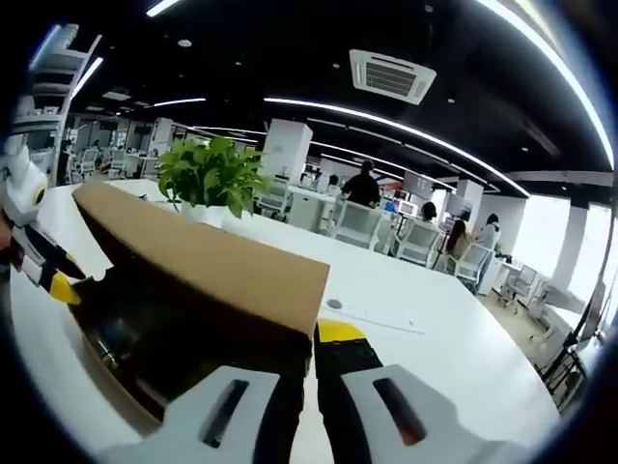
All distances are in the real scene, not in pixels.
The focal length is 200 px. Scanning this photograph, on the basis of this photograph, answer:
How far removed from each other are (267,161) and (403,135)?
3596 mm

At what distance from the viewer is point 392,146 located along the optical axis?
495.7 cm

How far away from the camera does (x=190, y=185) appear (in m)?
0.492

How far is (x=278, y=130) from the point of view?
16.922 feet

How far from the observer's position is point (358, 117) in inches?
158.17

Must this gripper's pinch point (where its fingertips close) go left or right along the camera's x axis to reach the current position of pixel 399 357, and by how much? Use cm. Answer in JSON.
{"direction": "right", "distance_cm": 16.7}

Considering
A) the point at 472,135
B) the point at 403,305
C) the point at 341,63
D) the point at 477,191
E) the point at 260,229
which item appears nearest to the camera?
the point at 403,305

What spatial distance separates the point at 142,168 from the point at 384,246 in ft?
18.582

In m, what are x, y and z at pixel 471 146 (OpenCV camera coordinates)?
(3.120, -1.583, 2.768)

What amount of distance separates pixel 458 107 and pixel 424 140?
2090mm

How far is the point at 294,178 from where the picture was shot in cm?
541.8

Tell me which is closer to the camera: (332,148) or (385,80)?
(385,80)

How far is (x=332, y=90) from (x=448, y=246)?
3.135 m

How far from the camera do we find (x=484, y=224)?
423.0 cm

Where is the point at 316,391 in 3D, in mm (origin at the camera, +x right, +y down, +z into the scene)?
(9, 234, 222)

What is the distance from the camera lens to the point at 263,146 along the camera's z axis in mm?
5378

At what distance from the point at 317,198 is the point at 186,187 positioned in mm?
2737

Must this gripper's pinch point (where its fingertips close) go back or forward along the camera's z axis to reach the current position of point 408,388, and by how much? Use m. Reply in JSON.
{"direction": "back", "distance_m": 0.083}

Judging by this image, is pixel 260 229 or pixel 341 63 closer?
pixel 260 229

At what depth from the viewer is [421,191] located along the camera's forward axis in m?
2.844

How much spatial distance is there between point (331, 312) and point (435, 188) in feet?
20.705

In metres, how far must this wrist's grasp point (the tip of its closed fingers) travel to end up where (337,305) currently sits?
0.369

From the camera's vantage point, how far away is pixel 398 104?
265.4 cm

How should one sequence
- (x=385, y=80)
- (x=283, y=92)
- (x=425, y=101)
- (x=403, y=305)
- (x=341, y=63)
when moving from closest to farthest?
(x=403, y=305)
(x=385, y=80)
(x=341, y=63)
(x=425, y=101)
(x=283, y=92)

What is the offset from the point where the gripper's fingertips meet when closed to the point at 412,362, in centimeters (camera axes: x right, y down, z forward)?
(19.3, 21.3, 17.4)

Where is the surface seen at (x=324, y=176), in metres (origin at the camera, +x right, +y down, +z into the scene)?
(0.410, -1.454, 5.568)

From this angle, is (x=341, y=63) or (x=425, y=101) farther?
(x=425, y=101)
